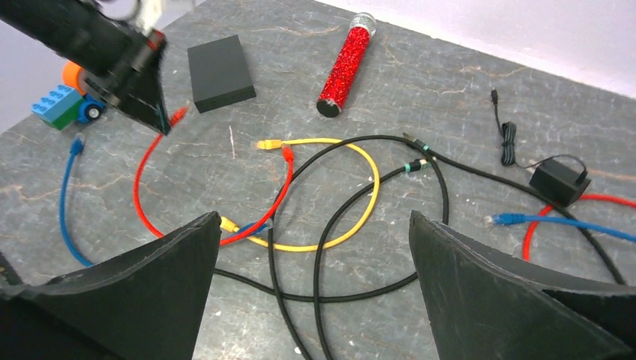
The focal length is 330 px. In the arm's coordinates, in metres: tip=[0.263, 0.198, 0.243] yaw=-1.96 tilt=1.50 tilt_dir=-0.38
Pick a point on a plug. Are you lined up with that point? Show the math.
Plug: at (557, 181)
Going straight down, the gripper lands at: (337, 325)
Error right in the image ≈ 0.259 m
Error up in the image ≈ 0.140 m
Image right, in the arm's axes = (cos(yaw), sin(yaw)) = (cos(-1.96), sin(-1.96)) = (-0.379, -0.925)
Image up, in the arm's axes = (-sin(yaw), cos(yaw)) = (0.925, -0.379)
Move = error right * image right + error up * image up = 0.259 * (-0.379, -0.925) + 0.140 * (0.925, -0.379) = (0.031, -0.293) m
New position = tip + move = (0.263, 0.198) + (0.031, -0.293) = (0.294, -0.095) m
Length of the move = sqrt(0.031^2 + (-0.293)^2) = 0.295 m
Lined up (within 0.02 m)? 0.295 >= 0.02, so no
